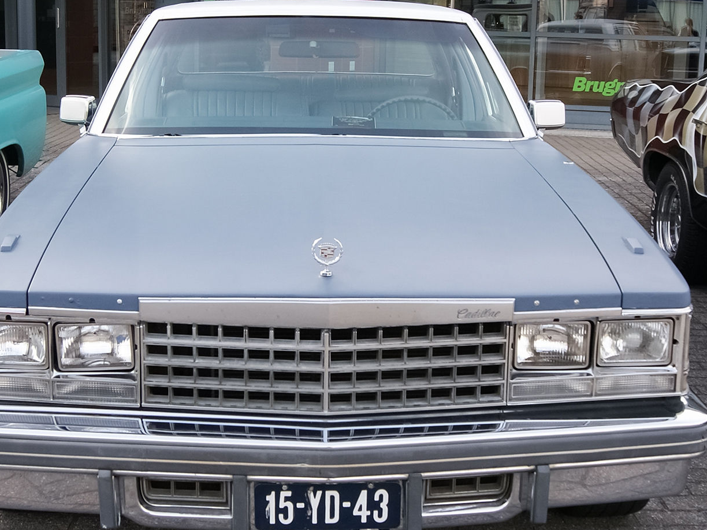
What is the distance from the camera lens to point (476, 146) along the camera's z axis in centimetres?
366

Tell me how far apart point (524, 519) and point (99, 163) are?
1.89 metres

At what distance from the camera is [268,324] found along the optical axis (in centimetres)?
242

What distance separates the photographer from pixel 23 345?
2.52 metres

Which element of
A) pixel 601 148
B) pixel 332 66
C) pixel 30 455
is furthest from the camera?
pixel 601 148

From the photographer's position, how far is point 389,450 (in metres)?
2.41

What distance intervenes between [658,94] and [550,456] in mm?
4664

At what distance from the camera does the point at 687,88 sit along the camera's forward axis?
6192 millimetres

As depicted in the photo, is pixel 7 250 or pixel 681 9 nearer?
pixel 7 250

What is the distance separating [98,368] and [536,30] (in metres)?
11.3

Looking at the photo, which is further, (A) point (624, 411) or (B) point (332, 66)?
(B) point (332, 66)

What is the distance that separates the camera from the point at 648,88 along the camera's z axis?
22.4ft

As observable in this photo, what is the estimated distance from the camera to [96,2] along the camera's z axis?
13627 mm

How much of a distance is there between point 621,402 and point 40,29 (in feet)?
41.9

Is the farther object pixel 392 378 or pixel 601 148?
pixel 601 148

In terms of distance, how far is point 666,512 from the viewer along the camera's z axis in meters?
3.31

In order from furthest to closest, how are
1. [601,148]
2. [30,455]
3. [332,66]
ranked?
[601,148] → [332,66] → [30,455]

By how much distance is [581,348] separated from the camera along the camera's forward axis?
261 cm

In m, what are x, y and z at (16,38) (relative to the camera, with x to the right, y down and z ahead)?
(-4.85, -3.25, 13.87)

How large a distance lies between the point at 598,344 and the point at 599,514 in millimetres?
830

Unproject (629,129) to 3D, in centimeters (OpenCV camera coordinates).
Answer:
(196, -96, 697)

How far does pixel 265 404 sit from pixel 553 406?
77cm

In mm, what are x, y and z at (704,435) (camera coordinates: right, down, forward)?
(941, 458, 2635)
